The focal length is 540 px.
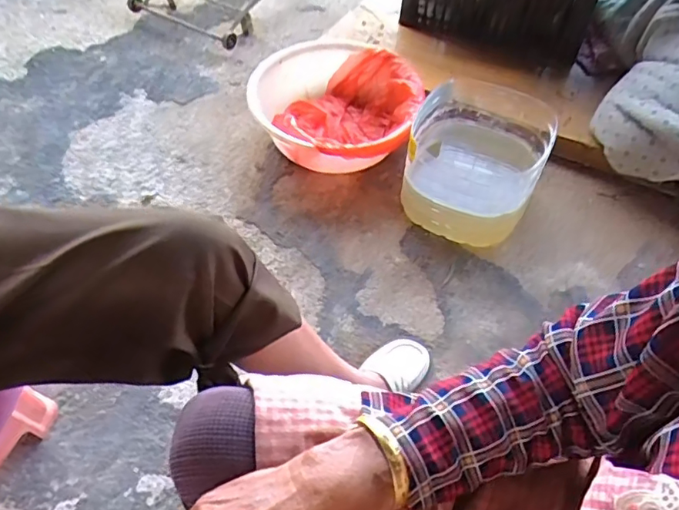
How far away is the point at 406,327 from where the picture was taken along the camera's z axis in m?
0.958

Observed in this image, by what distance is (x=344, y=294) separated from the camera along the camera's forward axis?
3.265 ft

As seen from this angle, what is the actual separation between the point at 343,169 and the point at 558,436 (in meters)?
0.810

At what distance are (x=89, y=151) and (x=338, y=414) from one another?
3.379 ft

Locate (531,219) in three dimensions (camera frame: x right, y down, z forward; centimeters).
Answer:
(38.1, -7.0, 107.2)

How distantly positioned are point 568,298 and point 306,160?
574 mm

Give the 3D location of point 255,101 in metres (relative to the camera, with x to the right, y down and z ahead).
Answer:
(-0.179, -0.326, 1.146)

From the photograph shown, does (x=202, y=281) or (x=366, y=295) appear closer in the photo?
(x=202, y=281)

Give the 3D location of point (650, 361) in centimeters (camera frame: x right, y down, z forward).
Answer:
(17.1, 5.9, 29.8)

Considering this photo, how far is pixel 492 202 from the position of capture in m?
0.951

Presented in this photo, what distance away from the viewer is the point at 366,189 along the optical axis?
44.77 inches

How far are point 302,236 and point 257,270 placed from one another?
0.509 meters

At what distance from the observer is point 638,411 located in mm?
323

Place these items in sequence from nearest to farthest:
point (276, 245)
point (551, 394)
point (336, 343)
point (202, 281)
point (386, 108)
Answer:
point (551, 394) < point (202, 281) < point (336, 343) < point (276, 245) < point (386, 108)

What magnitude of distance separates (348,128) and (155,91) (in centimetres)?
48.4

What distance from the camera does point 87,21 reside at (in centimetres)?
150.4

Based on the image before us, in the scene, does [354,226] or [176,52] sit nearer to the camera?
[354,226]

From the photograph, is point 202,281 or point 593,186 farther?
point 593,186

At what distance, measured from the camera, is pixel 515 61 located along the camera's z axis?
1.529 metres

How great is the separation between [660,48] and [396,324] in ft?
2.505

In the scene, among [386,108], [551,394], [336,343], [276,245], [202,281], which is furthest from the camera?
[386,108]

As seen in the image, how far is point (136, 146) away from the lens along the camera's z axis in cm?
119.2

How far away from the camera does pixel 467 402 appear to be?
0.376 m
